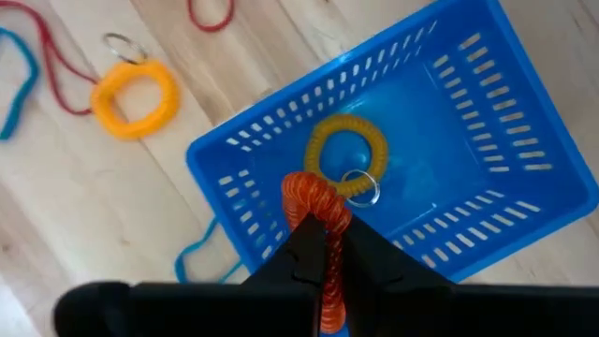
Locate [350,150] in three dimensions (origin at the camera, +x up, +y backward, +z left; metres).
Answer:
(0.012, -0.189, -0.031)

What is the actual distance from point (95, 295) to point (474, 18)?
16.7cm

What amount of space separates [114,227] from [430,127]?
0.21 m

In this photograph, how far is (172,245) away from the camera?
0.20m

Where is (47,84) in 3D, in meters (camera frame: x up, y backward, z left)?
(0.056, -0.197, 0.165)

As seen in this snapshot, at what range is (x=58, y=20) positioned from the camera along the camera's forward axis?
19.4 centimetres

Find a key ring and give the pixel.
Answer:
(347, 153)

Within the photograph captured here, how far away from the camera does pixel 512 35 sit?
130mm

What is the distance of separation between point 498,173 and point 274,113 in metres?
0.13

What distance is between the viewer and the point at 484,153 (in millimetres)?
179

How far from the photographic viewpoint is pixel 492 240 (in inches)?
5.62

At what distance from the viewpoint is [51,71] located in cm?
19.6

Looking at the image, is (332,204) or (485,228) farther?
(485,228)

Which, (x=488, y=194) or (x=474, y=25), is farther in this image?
(x=488, y=194)

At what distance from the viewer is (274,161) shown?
7.53 inches

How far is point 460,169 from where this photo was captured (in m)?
0.19

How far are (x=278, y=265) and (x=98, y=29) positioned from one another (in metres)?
0.21

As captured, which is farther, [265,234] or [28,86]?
[28,86]
